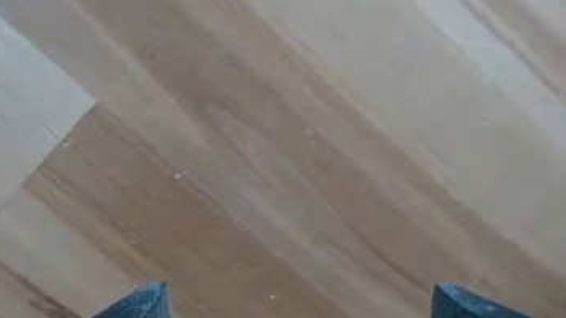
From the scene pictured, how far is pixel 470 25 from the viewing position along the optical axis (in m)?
0.175

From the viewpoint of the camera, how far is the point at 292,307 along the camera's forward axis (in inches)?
6.04

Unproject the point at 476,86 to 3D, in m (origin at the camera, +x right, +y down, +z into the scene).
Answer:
(0.062, -0.023, 0.173)

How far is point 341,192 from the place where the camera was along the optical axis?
0.525 feet

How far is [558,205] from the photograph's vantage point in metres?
0.176

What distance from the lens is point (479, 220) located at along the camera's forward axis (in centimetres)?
16.9

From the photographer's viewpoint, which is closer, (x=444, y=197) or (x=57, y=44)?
(x=57, y=44)

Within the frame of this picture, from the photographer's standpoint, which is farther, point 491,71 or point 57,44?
point 491,71

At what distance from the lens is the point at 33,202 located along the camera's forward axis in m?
0.141

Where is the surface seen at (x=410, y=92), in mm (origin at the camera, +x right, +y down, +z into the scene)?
(39, -20, 168)

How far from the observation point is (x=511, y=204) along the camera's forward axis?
17.2 cm

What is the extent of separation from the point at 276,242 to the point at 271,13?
68mm

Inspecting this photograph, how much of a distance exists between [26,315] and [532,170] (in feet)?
0.531

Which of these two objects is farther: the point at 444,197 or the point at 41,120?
the point at 444,197

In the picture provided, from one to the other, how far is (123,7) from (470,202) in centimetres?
12.1

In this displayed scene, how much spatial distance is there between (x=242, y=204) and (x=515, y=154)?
3.57 inches

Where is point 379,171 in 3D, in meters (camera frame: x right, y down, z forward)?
(0.030, 0.004, 0.163)

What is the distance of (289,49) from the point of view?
0.161 metres

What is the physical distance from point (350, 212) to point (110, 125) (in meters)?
0.075

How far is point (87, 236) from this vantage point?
0.143 metres

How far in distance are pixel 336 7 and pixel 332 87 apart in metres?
0.025
